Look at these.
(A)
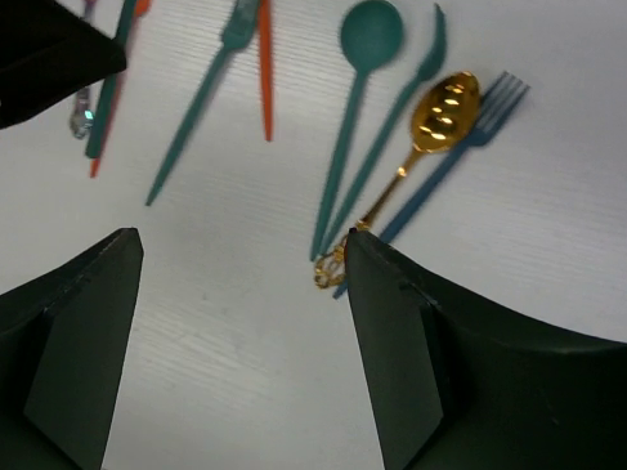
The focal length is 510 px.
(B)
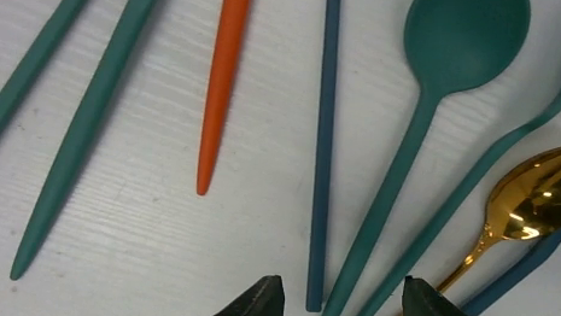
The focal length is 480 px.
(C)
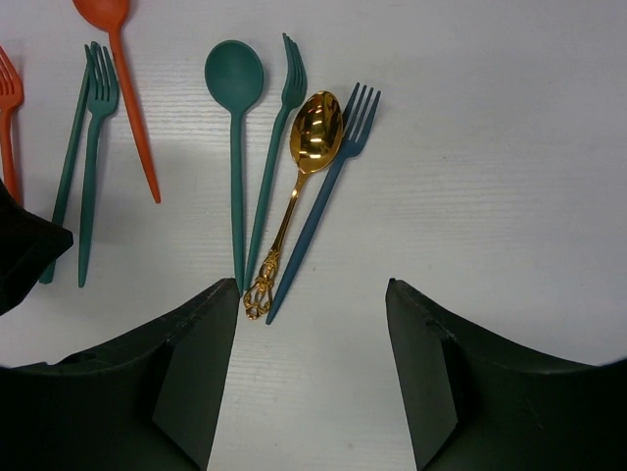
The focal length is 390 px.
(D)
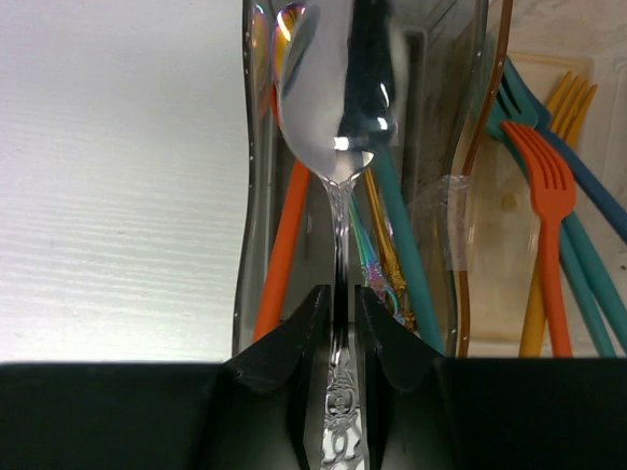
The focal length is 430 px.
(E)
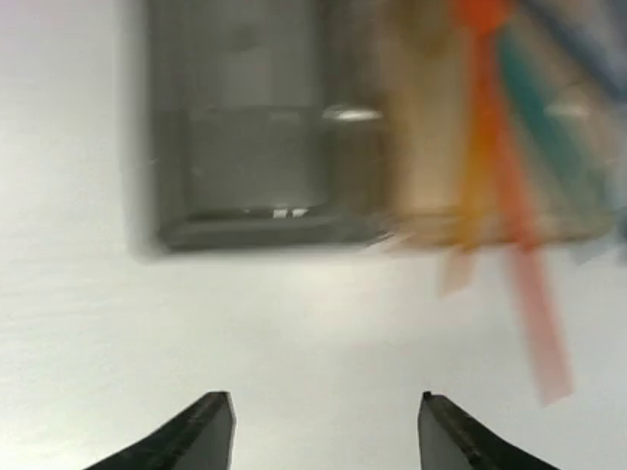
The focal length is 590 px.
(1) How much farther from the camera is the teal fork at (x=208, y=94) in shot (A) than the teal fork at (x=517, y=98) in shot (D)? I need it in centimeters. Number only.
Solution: 18
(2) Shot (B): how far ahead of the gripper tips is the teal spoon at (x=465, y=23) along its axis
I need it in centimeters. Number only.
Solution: 7
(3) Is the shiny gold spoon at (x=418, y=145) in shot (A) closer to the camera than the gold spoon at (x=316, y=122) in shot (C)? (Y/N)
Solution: N
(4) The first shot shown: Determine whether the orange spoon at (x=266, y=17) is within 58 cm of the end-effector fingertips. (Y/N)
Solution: Y
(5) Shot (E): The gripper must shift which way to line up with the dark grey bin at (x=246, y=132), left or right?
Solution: left
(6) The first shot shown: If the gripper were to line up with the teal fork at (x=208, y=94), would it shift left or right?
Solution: left
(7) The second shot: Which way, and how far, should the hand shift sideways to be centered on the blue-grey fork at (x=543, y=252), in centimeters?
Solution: 8 to the right
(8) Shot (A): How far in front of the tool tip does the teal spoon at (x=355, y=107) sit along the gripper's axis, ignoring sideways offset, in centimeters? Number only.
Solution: 17
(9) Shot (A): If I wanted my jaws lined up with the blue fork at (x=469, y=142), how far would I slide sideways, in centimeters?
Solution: 14 to the right
